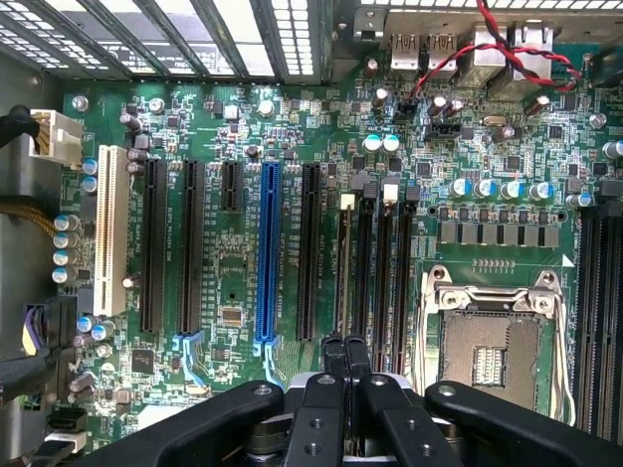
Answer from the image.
Input: How far into the scene is the point at 136,348, counting from the camera? (in inches)
Output: 8.2 inches.
Input: What is the distance between the camera and the point at 46,303? (in inches)
Output: 7.4 inches.
Input: Let me know the depth of the point at 493,118. (in inches)
Output: 7.8 inches.
